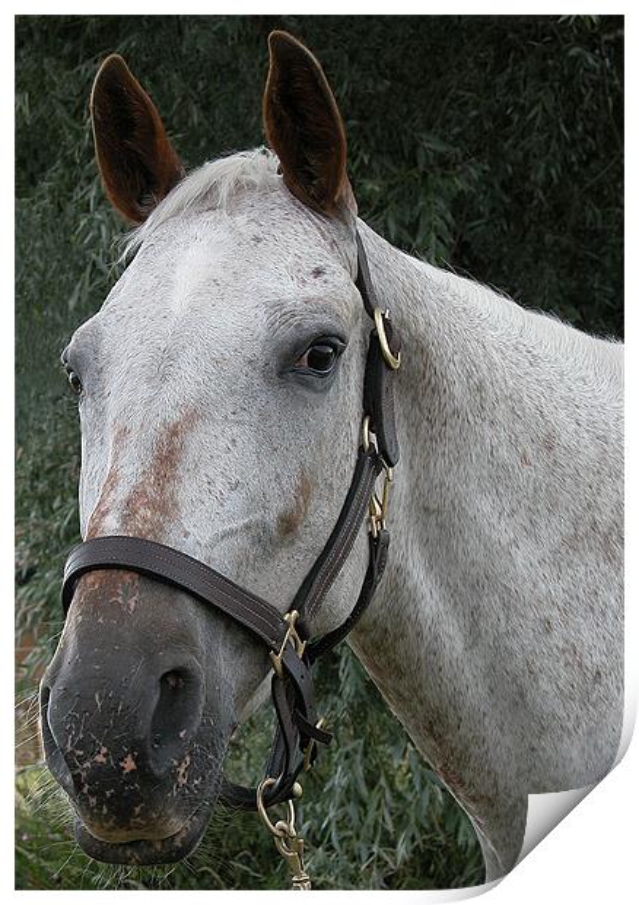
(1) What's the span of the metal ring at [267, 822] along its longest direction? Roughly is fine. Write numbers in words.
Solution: six centimetres
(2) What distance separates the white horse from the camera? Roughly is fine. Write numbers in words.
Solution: one hundred forty-six centimetres
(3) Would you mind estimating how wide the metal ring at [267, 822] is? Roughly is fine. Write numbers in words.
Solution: four centimetres
